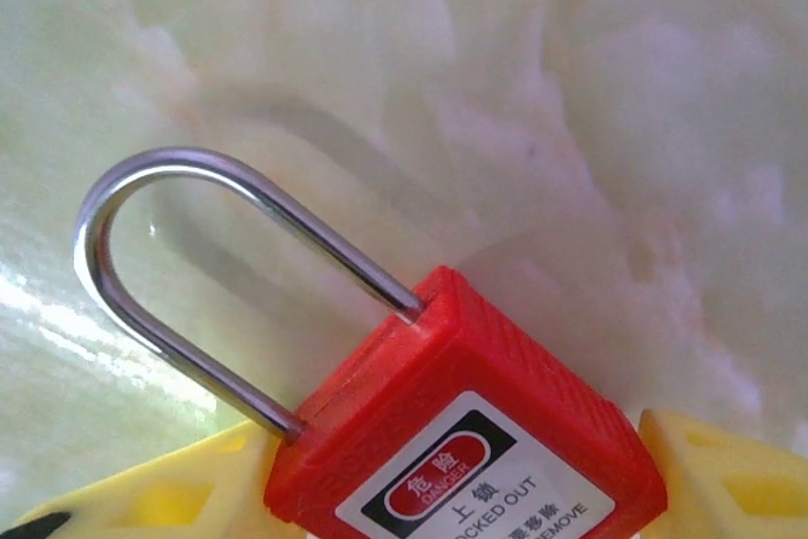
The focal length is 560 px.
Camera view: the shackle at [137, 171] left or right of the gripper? left
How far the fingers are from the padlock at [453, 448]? The fingertips are 0.020 m from the padlock at [453, 448].
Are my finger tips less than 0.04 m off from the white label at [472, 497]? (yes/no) yes
